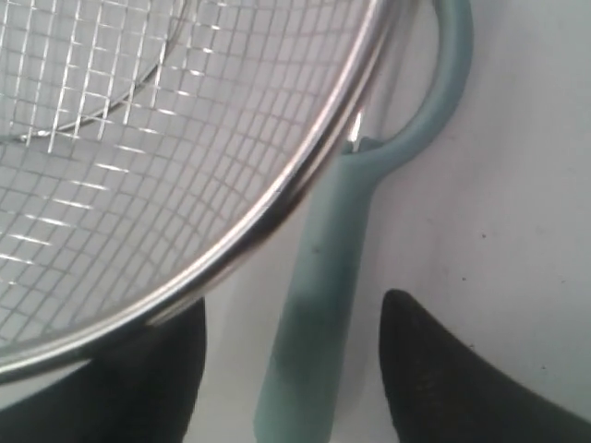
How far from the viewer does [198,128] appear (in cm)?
13.5

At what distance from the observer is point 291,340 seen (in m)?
0.14

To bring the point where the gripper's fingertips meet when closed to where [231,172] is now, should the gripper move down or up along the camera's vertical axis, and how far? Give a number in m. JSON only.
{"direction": "up", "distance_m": 0.040}

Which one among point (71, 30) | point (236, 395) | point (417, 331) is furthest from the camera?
point (236, 395)

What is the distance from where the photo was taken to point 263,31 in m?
0.13

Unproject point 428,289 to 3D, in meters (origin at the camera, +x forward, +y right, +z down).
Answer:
(0.146, 0.043, 0.028)

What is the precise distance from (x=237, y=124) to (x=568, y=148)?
0.331 ft

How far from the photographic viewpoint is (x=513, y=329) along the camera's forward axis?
0.15m

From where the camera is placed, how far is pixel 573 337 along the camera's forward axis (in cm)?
15.1

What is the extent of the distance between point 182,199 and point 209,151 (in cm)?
1.7

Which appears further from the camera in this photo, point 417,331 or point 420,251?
point 420,251

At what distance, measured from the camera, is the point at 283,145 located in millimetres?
136

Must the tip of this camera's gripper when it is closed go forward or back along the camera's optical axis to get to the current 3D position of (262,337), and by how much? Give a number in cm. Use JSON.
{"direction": "forward", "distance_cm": 2.7}

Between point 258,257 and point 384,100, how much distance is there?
6.1cm

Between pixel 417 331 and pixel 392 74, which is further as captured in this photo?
pixel 392 74

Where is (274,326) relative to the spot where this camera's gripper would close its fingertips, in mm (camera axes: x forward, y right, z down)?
(26, -6, 8)

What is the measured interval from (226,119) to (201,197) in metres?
0.03

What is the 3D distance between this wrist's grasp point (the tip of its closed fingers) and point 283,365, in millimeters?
31

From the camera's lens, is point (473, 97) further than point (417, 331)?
Yes

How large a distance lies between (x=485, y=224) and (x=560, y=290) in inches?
1.32

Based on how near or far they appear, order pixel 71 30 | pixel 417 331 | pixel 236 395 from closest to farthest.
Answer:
pixel 417 331 < pixel 71 30 < pixel 236 395

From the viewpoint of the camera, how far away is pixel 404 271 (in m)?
0.14

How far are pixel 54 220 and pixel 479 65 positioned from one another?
0.443 ft

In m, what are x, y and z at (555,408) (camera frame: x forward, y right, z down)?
(0.070, 0.040, 0.032)

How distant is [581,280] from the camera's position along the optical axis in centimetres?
14.7

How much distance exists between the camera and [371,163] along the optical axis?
0.14 metres

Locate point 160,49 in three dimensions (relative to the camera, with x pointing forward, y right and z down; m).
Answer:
(0.131, -0.038, -0.043)
